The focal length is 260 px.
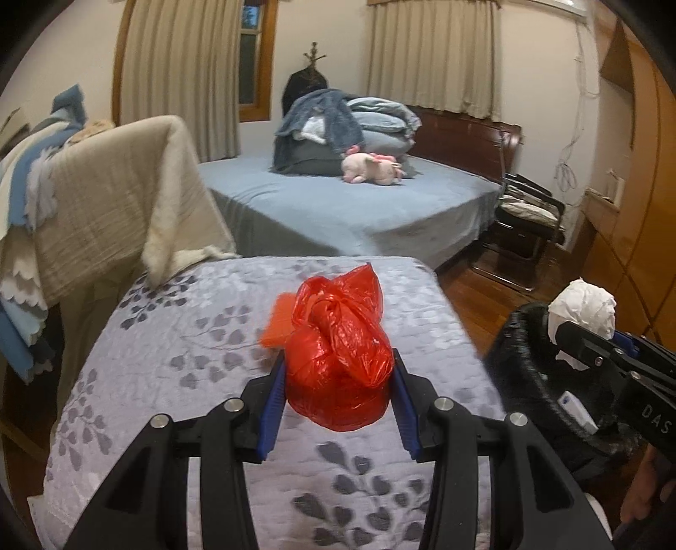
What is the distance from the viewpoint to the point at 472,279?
1.402m

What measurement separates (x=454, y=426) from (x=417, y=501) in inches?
7.35

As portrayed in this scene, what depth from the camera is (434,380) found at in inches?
11.10

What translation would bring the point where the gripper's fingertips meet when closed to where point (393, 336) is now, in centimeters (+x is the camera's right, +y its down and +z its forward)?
(7.6, 3.0, 21.0)

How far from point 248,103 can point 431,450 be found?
294.6 centimetres

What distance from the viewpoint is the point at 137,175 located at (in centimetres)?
34.1

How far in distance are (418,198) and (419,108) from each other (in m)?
1.787

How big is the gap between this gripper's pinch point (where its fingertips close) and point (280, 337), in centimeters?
14.3

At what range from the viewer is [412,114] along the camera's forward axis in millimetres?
1234

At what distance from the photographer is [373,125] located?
1222 millimetres

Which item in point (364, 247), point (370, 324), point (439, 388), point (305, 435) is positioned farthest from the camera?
point (364, 247)

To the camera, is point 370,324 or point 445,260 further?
point 445,260

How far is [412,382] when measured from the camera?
0.300ft

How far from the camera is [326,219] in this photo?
0.752 meters

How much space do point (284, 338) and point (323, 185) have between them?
964 millimetres

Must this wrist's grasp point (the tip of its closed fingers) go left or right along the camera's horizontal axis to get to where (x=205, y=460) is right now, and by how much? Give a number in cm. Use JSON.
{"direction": "left", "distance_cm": 3.4}

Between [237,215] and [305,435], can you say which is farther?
[237,215]

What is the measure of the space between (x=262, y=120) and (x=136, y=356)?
2.771m

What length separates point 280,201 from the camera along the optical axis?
0.897m

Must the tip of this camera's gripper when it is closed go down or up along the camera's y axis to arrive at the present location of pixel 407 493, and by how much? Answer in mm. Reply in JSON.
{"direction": "down", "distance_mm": 152}

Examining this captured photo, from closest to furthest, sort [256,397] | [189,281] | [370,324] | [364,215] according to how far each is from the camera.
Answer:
1. [256,397]
2. [370,324]
3. [189,281]
4. [364,215]

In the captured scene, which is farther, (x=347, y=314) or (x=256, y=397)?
(x=347, y=314)

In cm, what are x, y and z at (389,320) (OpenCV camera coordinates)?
(7.4, 4.5, 36.6)

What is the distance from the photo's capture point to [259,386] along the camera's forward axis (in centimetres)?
8.7

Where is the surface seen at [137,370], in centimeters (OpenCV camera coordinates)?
(-26.2, 10.6, 24.9)

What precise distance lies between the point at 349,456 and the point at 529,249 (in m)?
2.089

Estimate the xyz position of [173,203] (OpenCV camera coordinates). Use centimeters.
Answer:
(-28.5, -14.8, 36.4)
